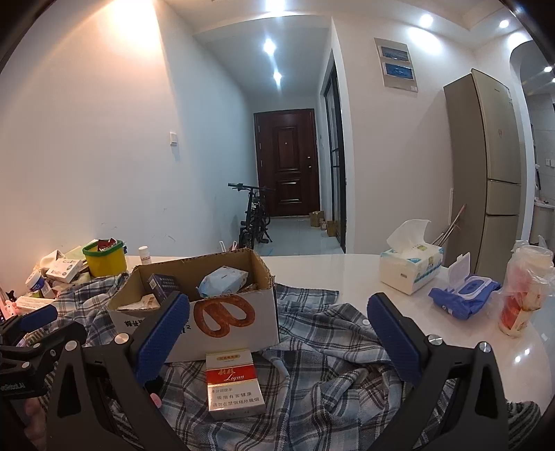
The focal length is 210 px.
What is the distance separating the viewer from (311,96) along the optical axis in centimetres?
354.2

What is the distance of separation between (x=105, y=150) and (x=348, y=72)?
1659 millimetres

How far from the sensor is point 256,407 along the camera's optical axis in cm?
15.2

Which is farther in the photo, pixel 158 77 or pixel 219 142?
pixel 219 142

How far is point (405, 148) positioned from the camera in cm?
132.7

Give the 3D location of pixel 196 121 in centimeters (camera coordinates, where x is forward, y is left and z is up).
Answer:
(158.1, 69.6, 95.1)

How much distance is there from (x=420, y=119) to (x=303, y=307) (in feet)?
5.737

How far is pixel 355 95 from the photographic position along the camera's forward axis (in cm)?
127.2

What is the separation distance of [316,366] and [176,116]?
1.659 m

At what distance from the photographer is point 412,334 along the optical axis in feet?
0.199

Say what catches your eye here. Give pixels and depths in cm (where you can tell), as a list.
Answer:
- tissue box (411, 267): 32.4 cm
- bagged cup (526, 291)

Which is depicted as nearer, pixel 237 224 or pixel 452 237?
pixel 452 237

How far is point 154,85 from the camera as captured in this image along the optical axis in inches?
37.52

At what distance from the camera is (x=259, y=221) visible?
2589 millimetres

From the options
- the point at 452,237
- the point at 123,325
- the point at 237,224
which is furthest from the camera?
the point at 237,224

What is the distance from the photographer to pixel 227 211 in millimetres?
2401

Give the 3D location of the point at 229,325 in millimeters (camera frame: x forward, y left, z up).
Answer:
(222, 53, -106)
